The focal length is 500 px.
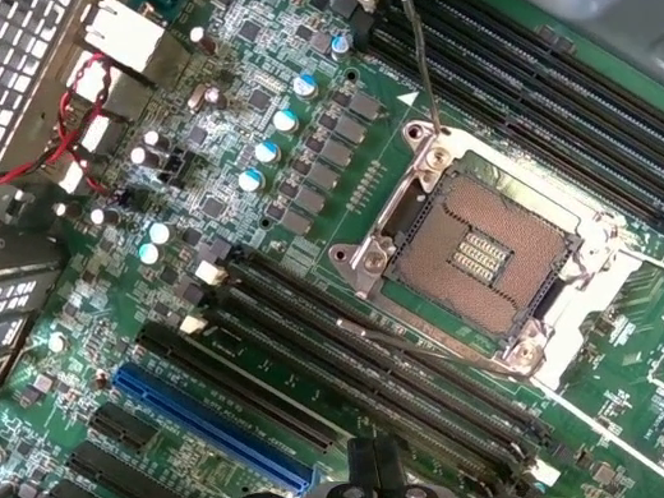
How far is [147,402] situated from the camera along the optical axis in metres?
0.20

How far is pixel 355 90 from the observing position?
19.8 cm

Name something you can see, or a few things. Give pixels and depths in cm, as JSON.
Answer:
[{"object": "board", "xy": [243, 104], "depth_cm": 20.1}, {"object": "open processor socket", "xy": [479, 257], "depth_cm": 20.0}]

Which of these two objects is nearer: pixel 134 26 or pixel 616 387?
pixel 134 26

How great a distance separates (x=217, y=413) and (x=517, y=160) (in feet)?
0.53

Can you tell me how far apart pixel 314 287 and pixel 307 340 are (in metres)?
0.02

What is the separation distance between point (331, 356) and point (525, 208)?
97mm

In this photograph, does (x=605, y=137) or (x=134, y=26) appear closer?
(x=134, y=26)

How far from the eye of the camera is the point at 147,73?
0.583 feet

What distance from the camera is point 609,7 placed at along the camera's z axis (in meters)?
0.17

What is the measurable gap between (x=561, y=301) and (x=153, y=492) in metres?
0.18

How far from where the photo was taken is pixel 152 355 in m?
0.21

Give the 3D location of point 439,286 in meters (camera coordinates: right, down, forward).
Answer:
(0.043, 0.015, 0.200)

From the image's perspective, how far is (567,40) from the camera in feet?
0.63

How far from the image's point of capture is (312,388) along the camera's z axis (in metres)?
0.19

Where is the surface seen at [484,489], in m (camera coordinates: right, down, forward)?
(0.060, 0.095, 0.194)

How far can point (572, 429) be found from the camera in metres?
0.20
